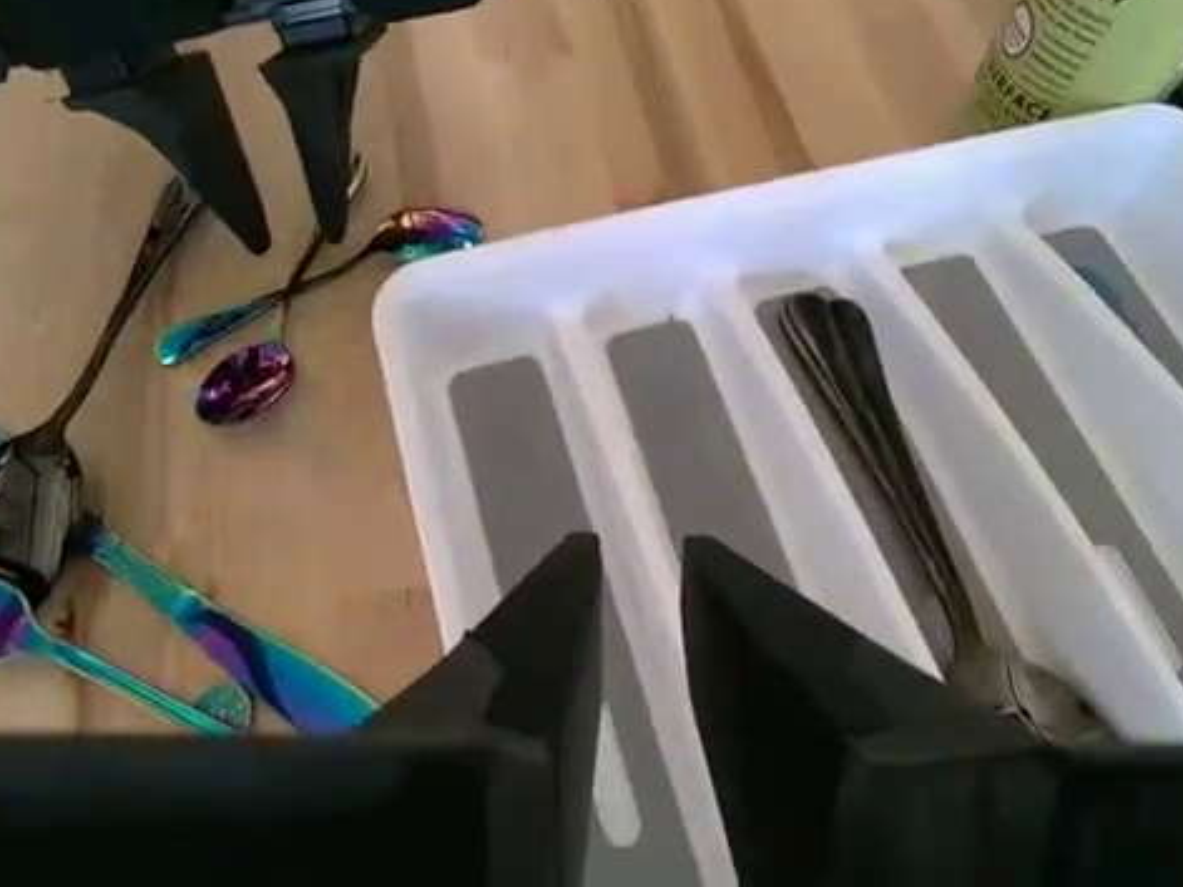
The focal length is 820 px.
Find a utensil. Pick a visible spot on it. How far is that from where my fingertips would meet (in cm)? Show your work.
Where the fingertips would meet: pixel (648, 571), depth ≈ 10.9 cm
Utensil: pixel (418, 232), depth ≈ 33.4 cm
Ahead = object depth − fingertip depth = 33.4 − 10.9 = 22.5 cm
Right of the fingertips ≈ -7.2 cm
Down from the fingertips ≈ -10.0 cm
Distance = √(ahead² + right² + down²) = √(22.5² + (-7.2)² + (-10.0)²) = 25.7 cm
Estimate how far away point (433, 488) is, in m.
0.240
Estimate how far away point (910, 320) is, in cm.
29.4
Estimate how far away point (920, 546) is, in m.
0.267
